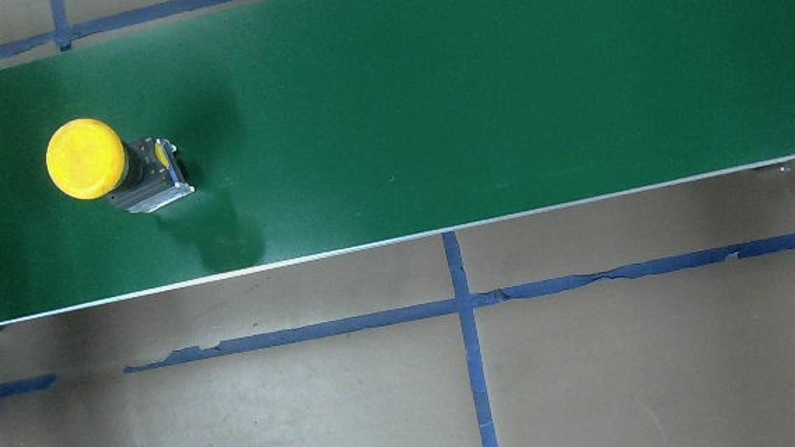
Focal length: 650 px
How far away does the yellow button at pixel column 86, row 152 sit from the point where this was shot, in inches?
Close to 12.4 in.
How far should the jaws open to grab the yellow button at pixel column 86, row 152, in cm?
About 3.8 cm across.
